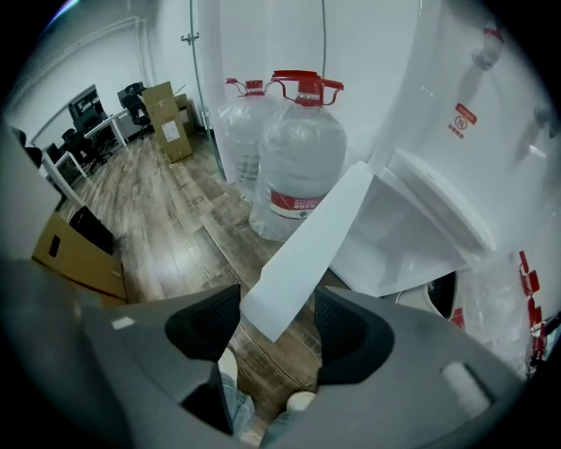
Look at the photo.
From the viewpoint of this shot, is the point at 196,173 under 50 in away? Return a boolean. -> true
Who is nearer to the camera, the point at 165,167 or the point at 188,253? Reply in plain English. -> The point at 188,253, I think.
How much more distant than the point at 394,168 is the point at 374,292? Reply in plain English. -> The point at 374,292 is 7.2 in farther back.
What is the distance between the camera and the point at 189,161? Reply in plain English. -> 37.3 in from the camera.
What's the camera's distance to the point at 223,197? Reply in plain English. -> It's about 27.5 in away.
